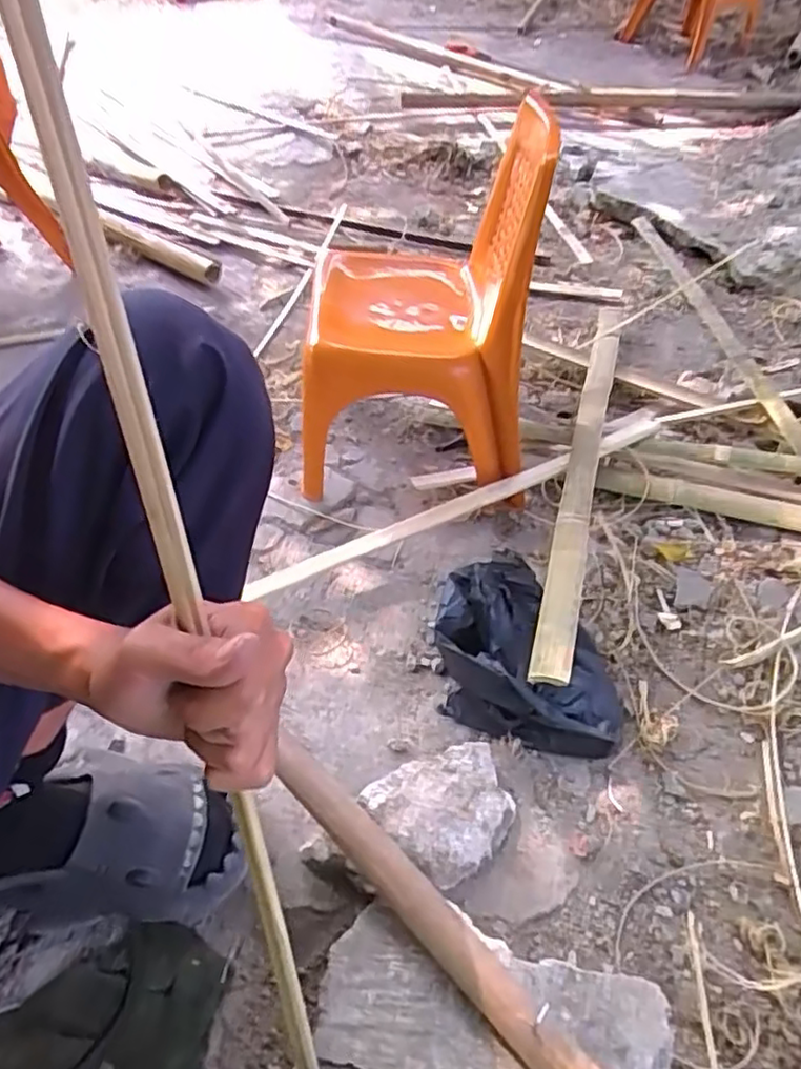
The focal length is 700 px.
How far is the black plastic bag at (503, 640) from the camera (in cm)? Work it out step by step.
Edges: (522, 559), (524, 745)
True size ≈ 19.6 cm
Size in pixels = √((524 - 522)² + (745 - 559)²) = 186 px
Distance from the camera = focal length × true size / size in pixels = 700 × 19.6 / 186 = 73.8 cm
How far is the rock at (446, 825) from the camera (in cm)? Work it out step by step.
Edges: (402, 763), (490, 859)
True size ≈ 11.7 cm
Size in pixels = √((490 - 402)² + (859 - 763)²) = 130 px
Distance from the camera = focal length × true size / size in pixels = 700 × 11.7 / 130 = 63.0 cm
